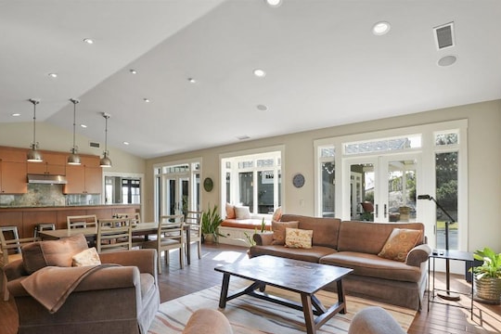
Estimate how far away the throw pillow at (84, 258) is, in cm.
256.6
